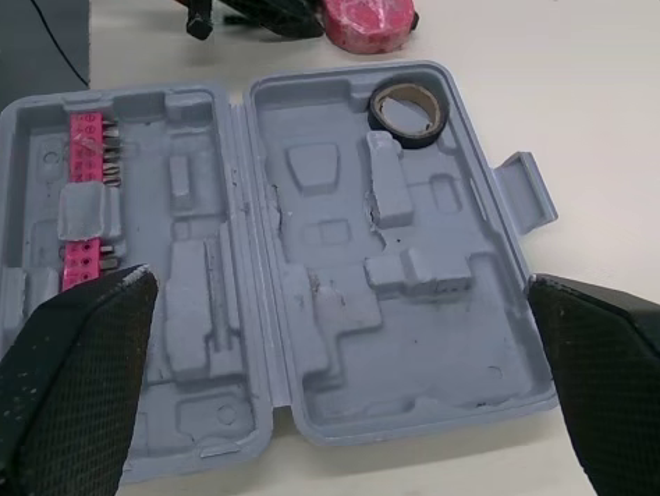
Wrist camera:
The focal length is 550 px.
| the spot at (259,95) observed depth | 30 cm |
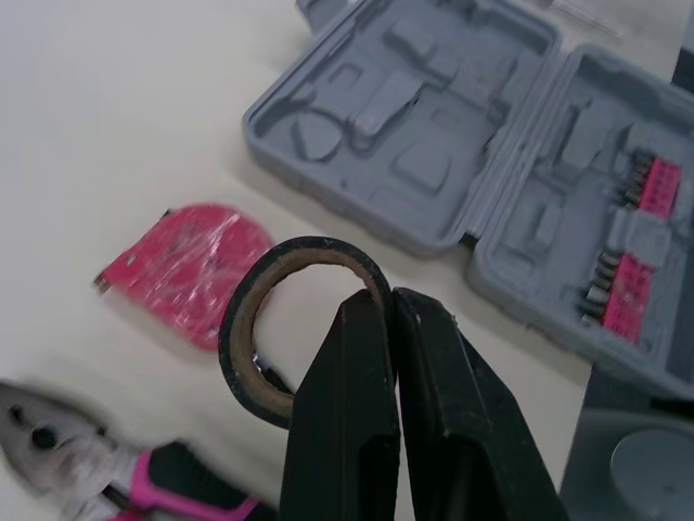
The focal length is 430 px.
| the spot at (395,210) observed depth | 21 cm |
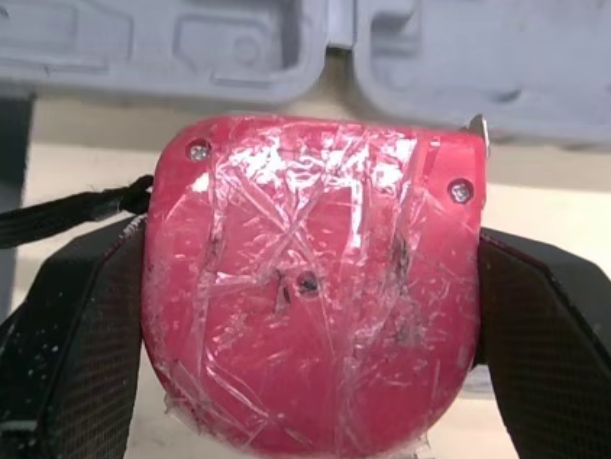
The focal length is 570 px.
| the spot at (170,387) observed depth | 9 cm |
